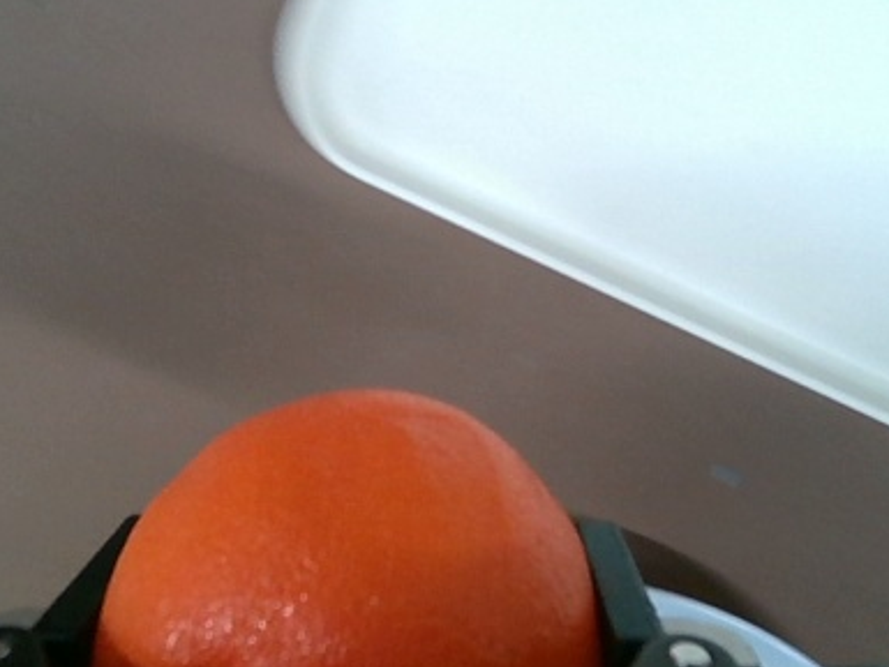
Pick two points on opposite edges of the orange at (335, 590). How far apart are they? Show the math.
Physical span ≈ 6.5 cm
Edge pixels: (109, 590), (592, 590)
Apparent span = 592 - 109 = 483 px
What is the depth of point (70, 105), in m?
0.282
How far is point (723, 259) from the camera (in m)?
0.261
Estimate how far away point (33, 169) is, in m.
0.290
